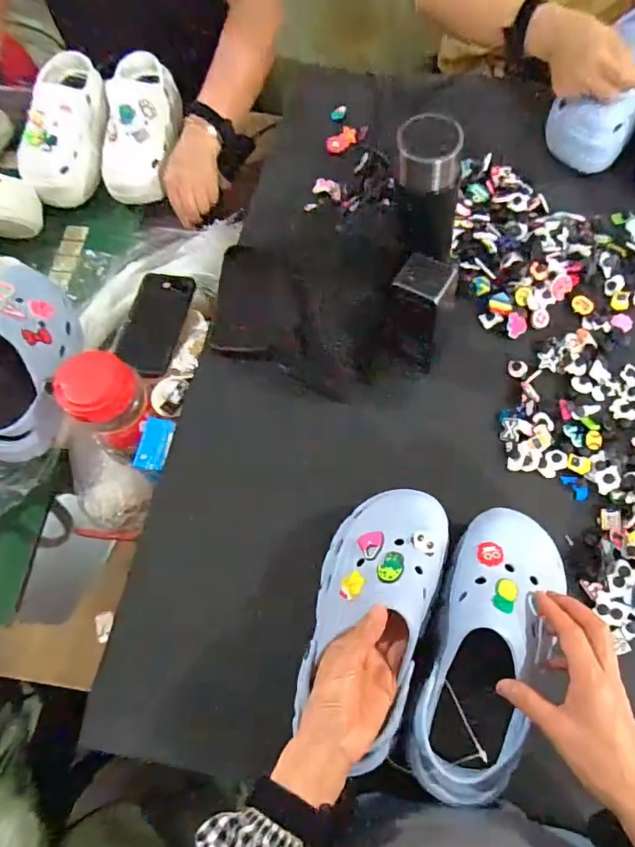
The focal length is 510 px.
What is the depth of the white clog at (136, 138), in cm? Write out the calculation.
Opposite edges: (145, 51), (137, 206)
Actual size ≈ 24.7 cm
Apparent size = sqrt((145 - 137)^2 + (206 - 51)^2) = 155 px
Depth = focal length * actual size / apparent size = 510 * 24.7 / 155 = 81.3 cm
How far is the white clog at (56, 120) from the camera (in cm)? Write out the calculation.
Opposite edges: (72, 50), (56, 208)
Actual size ≈ 25.6 cm
Apparent size = sqrt((72 - 56)^2 + (208 - 50)^2) = 159 px
Depth = focal length * actual size / apparent size = 510 * 25.6 / 159 = 82.1 cm
